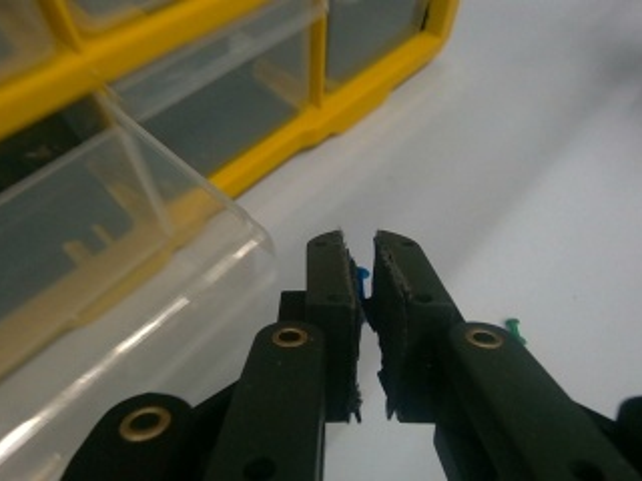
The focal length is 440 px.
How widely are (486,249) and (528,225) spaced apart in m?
0.035

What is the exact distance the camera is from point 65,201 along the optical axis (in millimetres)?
155

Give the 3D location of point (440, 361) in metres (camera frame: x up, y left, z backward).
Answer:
(-0.021, -0.020, -0.074)

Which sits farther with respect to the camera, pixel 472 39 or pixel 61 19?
pixel 472 39

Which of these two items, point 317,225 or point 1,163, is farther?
point 317,225

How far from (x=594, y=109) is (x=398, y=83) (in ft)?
0.485

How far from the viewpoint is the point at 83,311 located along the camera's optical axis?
0.210 metres

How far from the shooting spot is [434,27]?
0.320m

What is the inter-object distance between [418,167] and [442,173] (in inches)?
0.63

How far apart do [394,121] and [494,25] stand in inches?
6.40

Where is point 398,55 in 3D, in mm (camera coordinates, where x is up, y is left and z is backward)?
(134, -56, -313)

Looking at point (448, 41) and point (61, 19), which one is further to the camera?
point (448, 41)

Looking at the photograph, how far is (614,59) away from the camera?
0.359m

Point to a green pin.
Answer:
(516, 331)

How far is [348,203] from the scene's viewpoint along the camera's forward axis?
268 mm

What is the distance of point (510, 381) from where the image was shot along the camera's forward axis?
2.39 inches

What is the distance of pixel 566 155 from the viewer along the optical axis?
0.296 m

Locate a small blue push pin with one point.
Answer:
(362, 273)

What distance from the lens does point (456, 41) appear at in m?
0.366
